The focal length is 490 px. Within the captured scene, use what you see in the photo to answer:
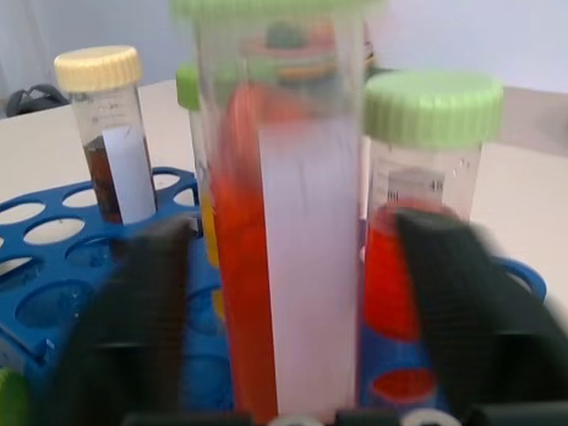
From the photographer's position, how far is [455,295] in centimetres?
8.7

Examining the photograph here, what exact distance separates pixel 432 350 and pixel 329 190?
3.6 centimetres

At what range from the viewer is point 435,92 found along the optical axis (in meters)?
0.115

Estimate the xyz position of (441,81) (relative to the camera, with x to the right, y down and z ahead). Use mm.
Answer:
(39, -33, 123)

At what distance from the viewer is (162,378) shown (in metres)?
0.075

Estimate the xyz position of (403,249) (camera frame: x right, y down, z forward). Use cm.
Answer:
(2.7, 0.8, 11.1)

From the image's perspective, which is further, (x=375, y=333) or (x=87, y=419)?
(x=375, y=333)

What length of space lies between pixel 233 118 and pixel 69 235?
0.163 metres

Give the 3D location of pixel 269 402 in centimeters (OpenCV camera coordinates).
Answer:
(-0.3, 4.2, 10.7)

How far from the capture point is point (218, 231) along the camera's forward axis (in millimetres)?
99

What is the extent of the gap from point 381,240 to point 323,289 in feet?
0.142

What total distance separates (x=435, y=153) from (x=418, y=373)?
6.5 centimetres

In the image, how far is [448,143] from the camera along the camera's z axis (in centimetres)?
11.5

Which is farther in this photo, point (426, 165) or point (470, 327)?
point (426, 165)

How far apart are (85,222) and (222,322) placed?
3.95 inches

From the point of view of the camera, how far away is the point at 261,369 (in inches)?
4.11

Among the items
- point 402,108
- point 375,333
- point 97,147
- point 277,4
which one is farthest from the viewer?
point 97,147

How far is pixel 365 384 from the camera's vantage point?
0.469 feet

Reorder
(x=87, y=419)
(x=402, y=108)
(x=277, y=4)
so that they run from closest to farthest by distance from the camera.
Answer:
(x=87, y=419) → (x=277, y=4) → (x=402, y=108)

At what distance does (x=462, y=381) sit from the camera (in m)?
0.083

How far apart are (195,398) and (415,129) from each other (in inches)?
3.82

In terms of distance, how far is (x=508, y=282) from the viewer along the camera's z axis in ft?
0.285

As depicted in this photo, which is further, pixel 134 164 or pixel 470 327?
pixel 134 164
